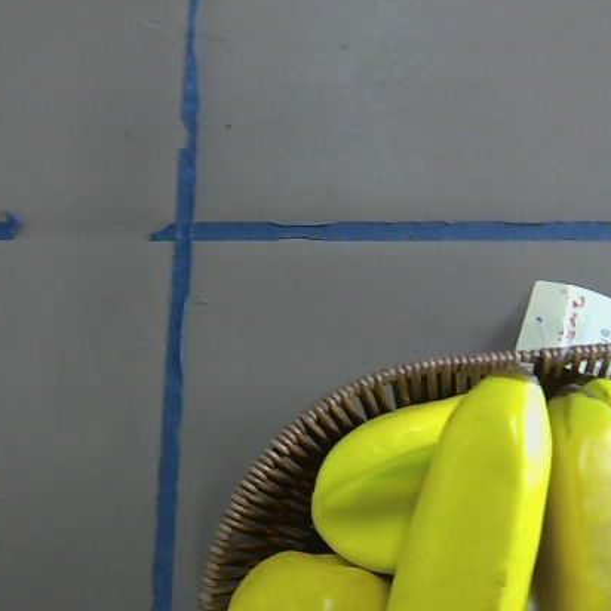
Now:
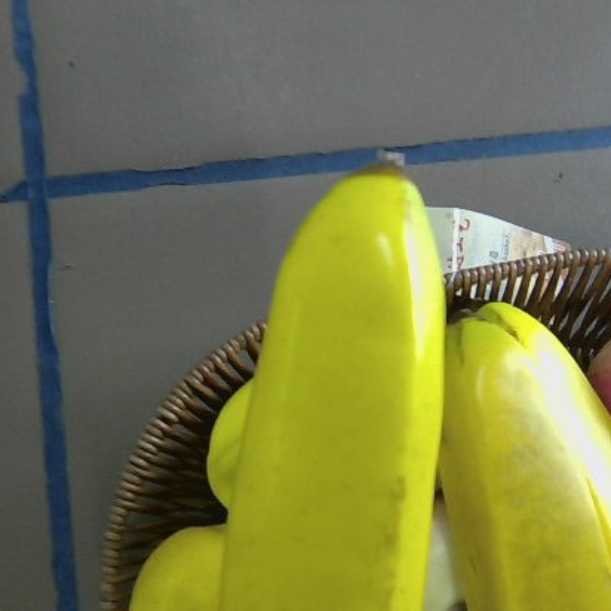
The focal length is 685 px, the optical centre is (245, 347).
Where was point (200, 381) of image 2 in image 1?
[314, 420]
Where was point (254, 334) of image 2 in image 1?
[368, 383]
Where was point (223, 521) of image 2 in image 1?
[319, 552]
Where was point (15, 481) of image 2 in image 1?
[132, 488]
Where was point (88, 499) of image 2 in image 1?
[194, 514]
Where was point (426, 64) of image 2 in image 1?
[555, 149]
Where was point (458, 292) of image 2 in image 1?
[568, 366]
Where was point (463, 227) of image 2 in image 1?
[577, 304]
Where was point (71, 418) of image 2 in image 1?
[189, 439]
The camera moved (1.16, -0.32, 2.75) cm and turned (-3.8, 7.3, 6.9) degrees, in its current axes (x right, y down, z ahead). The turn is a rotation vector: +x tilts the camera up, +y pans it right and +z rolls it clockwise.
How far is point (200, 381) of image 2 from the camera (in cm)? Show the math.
In image 1: (314, 420)
Lens distortion: small
With the camera's turn undone = (314, 420) rotated by (3.8, -7.3, -6.9) degrees = (232, 371)
Shift in x = 232 - 200 = 32 px
Pixels from centre = 232 - 245 = -13 px
Depth = (focal length · move right - pixels from centre · move ahead) / shift = (685 · 1.16 - (-13) · 2.75) / 32 = (794.6 - (-35.75)) / 32 = 830.35 / 32 = 25.9 cm
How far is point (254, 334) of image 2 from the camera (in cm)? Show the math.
In image 1: (368, 383)
Lens distortion: small
With the camera's turn undone = (368, 383) rotated by (3.8, -7.3, -6.9) degrees = (280, 328)
Shift in x = 280 - 254 = 26 px
Pixels from centre = 280 - 245 = 35 px
Depth = (focal length · move right - pixels from centre · move ahead) / shift = (685 · 1.16 - 35 · 2.75) / 26 = (794.6 - 96.25) / 26 = 698.35 / 26 = 26.9 cm
